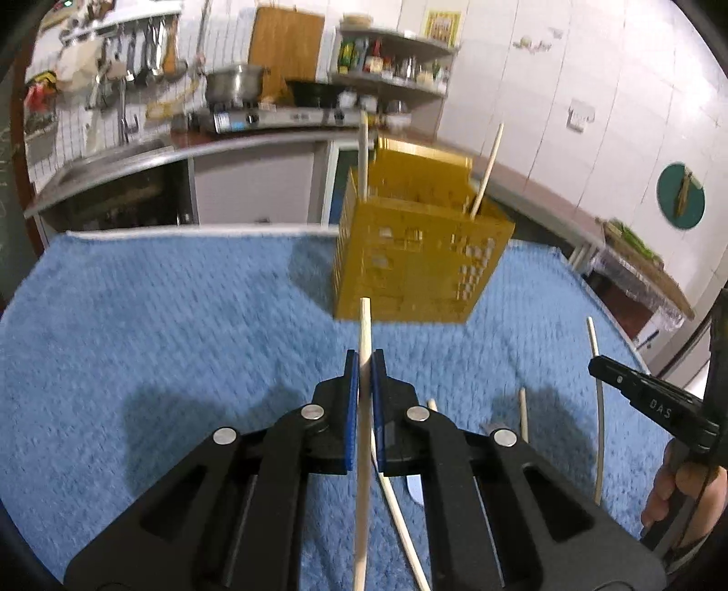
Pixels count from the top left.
Question: Give the depth of the spot at (243,205) relative to the camera.
(A) 102 cm
(B) 46 cm
(C) 68 cm
Answer: A

Question: Give the depth of the spot at (277,90) relative to the camera.
(A) 213 cm
(B) 120 cm
Answer: B

Question: Give the depth of the spot at (282,89) relative to the camera.
(A) 121 cm
(B) 246 cm
Answer: A

Question: Give the depth of the spot at (309,172) relative to the camera.
(A) 248 cm
(B) 117 cm
(C) 171 cm
(D) 360 cm
Answer: B

Question: Give the depth of the spot at (173,365) relative to the camera.
(A) 38 cm
(B) 10 cm
(C) 5 cm
(D) 20 cm
Answer: D

